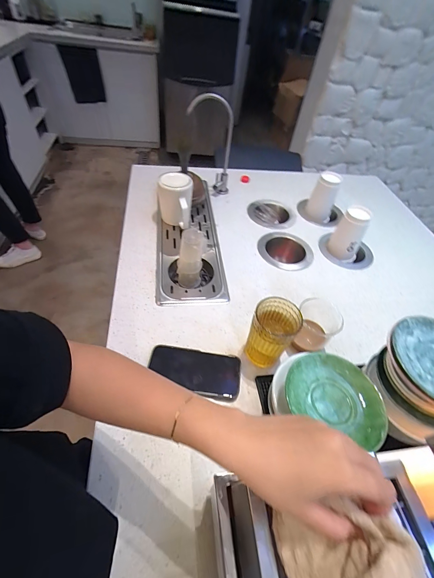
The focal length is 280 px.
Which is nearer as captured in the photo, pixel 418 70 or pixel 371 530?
pixel 371 530

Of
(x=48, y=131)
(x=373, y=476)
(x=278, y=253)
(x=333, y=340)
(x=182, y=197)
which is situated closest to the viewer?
(x=373, y=476)

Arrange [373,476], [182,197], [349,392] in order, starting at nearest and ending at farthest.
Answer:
[373,476] → [349,392] → [182,197]

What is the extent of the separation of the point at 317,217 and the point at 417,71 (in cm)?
115.0

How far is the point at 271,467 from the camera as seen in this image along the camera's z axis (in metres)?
0.208

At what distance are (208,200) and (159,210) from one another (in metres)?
0.158

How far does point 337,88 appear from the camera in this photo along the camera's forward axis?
1.310 m

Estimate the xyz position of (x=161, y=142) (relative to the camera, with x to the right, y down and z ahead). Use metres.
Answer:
(-0.459, -1.220, 2.298)

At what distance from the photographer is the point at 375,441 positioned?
1.193 feet

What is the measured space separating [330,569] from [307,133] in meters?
1.723

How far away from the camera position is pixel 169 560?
33.9 cm

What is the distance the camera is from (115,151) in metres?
2.309

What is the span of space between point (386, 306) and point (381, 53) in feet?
4.320

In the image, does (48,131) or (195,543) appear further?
(48,131)

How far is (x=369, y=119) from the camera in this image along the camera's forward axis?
1413mm

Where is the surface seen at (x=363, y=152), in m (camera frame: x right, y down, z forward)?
(0.823, -0.767, 1.550)

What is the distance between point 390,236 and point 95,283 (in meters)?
1.360

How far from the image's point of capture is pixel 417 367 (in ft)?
1.279

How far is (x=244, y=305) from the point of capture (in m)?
0.608

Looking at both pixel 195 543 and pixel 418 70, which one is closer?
pixel 195 543

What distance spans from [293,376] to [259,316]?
11.6cm

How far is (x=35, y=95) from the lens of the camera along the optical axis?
1.862 meters

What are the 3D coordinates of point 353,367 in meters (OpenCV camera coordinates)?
(0.214, 0.123, 0.434)
